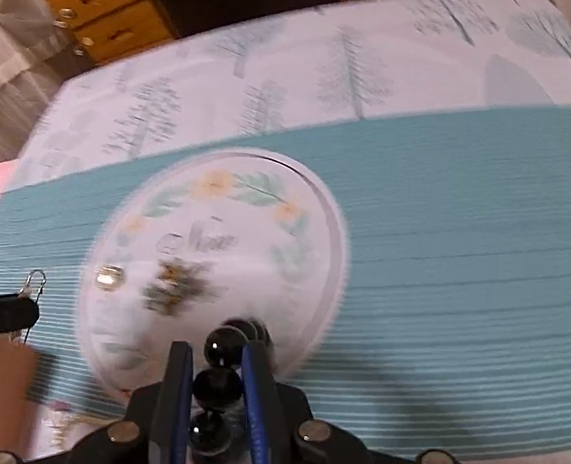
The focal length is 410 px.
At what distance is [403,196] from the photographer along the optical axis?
0.821 feet

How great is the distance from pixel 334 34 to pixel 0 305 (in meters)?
0.37

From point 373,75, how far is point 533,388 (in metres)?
0.26

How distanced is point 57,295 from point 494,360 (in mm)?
317

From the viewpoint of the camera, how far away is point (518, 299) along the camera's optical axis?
7.63 inches

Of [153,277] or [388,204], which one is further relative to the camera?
[153,277]

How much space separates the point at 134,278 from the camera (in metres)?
0.28

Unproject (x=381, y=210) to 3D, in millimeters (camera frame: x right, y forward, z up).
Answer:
(61, 250, 14)

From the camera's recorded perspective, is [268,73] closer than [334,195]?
No

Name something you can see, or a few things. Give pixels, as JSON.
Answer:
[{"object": "black bead bracelet", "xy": [215, 388]}]

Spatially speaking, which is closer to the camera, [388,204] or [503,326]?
[503,326]

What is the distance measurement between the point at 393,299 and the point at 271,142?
6.25 inches

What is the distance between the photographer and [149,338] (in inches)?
9.68

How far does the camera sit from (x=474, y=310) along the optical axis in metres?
0.20

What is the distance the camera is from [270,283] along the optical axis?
24.4 centimetres

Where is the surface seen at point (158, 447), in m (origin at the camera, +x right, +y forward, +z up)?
(-0.023, 0.066, -0.041)

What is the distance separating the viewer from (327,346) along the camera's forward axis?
0.21m

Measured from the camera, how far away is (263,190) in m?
0.29
